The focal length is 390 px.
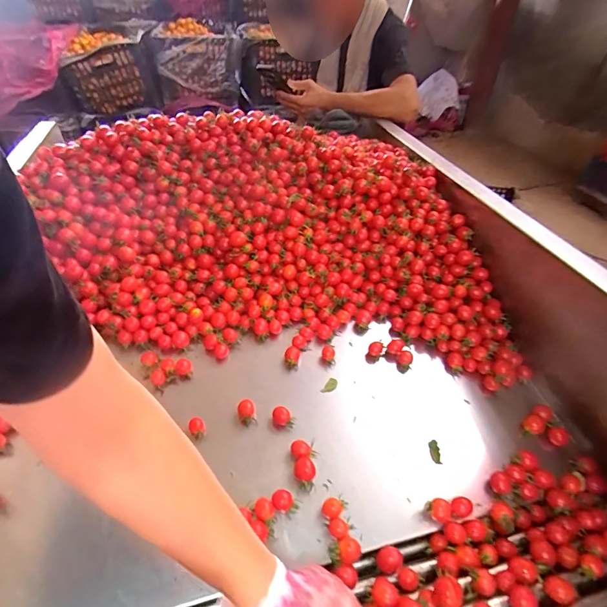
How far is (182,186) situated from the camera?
789 mm

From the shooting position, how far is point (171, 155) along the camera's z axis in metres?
0.802

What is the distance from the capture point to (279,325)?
2.397 feet

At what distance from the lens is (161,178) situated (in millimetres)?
783

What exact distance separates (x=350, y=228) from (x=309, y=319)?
213 mm

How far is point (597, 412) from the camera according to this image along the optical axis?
577 millimetres

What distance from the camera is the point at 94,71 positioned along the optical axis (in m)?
1.622

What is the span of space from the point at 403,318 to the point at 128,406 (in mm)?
549

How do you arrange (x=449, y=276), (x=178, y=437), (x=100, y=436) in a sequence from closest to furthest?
(x=100, y=436), (x=178, y=437), (x=449, y=276)

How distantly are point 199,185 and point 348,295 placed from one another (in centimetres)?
37.3

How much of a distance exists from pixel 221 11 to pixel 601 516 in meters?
2.231

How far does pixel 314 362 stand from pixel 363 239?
0.897 ft

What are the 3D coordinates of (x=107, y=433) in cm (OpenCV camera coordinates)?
(-15.0, 10.0, 30.2)

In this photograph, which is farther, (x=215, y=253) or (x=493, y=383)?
(x=215, y=253)

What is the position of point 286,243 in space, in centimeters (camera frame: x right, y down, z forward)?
(-3.4, -12.0, 78.1)

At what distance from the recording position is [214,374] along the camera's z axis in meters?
0.686

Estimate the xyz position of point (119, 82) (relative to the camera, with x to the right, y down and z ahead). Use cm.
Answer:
(-77.7, -93.0, 166.2)

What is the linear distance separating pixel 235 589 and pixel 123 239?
2.013 feet

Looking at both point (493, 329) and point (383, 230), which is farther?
point (383, 230)

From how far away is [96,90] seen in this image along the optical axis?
1.657m

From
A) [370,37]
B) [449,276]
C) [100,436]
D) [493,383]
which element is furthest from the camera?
[370,37]

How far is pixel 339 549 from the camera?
0.496 metres

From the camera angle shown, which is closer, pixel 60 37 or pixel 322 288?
pixel 322 288
